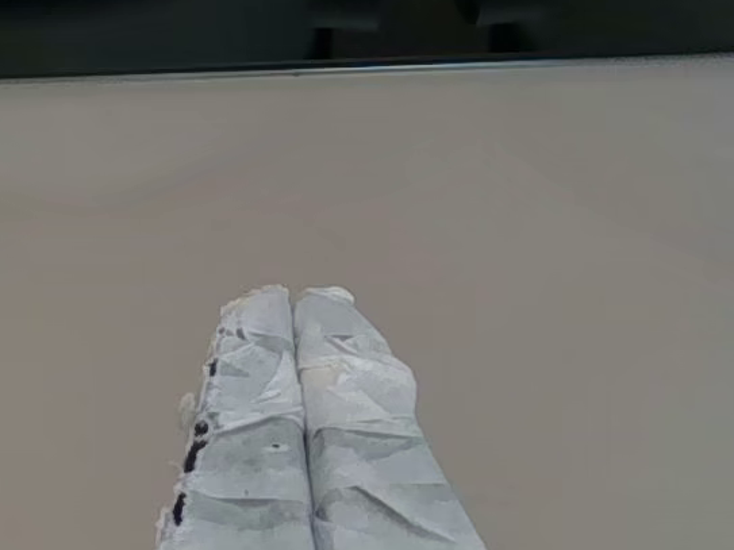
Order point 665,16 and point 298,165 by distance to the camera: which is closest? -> Point 298,165.
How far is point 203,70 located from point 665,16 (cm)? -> Around 22.2 cm.
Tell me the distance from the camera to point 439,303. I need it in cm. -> Around 31.6 cm.
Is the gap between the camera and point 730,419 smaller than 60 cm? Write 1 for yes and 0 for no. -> 1
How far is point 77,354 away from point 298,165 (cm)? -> Around 13.0 cm.
